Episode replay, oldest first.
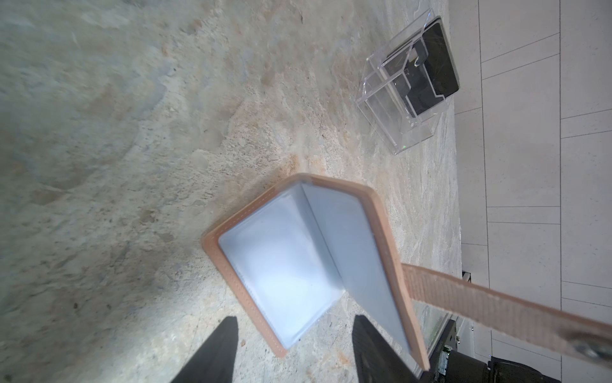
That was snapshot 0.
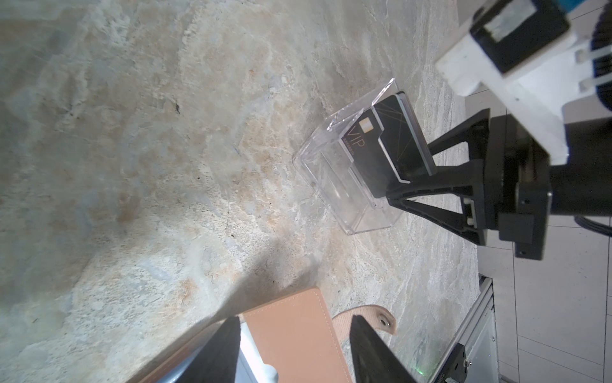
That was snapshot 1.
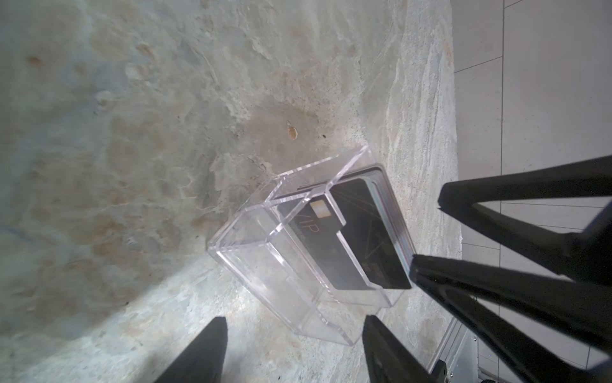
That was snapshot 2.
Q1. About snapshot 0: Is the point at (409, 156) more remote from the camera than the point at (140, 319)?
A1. Yes.

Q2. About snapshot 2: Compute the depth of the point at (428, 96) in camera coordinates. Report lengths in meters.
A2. Approximately 0.279 meters.

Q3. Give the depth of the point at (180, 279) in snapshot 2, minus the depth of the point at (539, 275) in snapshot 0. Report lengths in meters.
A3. -0.412 meters.

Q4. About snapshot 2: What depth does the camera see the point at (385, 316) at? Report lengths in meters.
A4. Approximately 0.251 meters.

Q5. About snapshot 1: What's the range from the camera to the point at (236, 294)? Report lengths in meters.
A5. Approximately 0.162 meters.

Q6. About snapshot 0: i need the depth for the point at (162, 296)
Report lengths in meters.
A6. Approximately 0.107 meters.

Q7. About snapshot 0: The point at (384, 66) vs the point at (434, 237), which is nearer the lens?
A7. The point at (384, 66).

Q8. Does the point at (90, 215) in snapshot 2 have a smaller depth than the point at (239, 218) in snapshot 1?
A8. Yes.

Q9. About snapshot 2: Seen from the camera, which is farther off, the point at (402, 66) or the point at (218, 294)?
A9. The point at (402, 66).

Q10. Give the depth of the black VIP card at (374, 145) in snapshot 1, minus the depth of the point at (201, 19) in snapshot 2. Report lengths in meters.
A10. 0.071 meters.

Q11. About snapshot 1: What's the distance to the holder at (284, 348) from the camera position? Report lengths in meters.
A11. Approximately 0.167 meters.

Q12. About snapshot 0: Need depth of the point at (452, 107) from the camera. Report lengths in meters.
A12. Approximately 0.513 meters.

